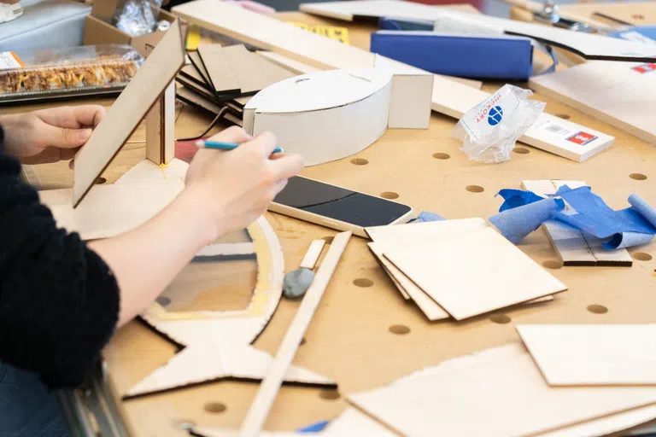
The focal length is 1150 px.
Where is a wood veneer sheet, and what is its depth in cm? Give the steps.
Location: (127, 110)
Edges: (73, 201), (178, 20)
Span in the image = sqrt((178 - 73)**2 + (201 - 20)**2) = 209 px
Actual span ~ 23.2 cm
Distance from the camera = focal length * actual span / span in the image = 1150 * 23.2 / 209 = 127.7 cm
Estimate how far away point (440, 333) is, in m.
1.236
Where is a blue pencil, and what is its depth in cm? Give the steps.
Location: (226, 146)
Edges: (196, 142), (284, 151)
Span in the image = sqrt((284 - 196)**2 + (151 - 142)**2) = 88 px
Actual span ~ 9.6 cm
Distance from the camera = focal length * actual span / span in the image = 1150 * 9.6 / 88 = 125.5 cm
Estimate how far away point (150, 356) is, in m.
1.181
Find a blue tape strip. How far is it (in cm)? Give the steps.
Location: (525, 217)
Edges: (498, 229), (563, 201)
Span in the image = sqrt((563 - 498)**2 + (229 - 201)**2) = 71 px
Actual span ~ 8.6 cm
Distance from the camera = focal length * actual span / span in the image = 1150 * 8.6 / 71 = 139.3 cm
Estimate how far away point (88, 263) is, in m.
1.142
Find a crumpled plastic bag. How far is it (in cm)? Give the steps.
Location: (497, 124)
Edges: (463, 151), (532, 93)
Span in the image = sqrt((532 - 463)**2 + (151 - 93)**2) = 90 px
Actual span ~ 13.0 cm
Distance from the camera = focal length * actual span / span in the image = 1150 * 13.0 / 90 = 166.1 cm
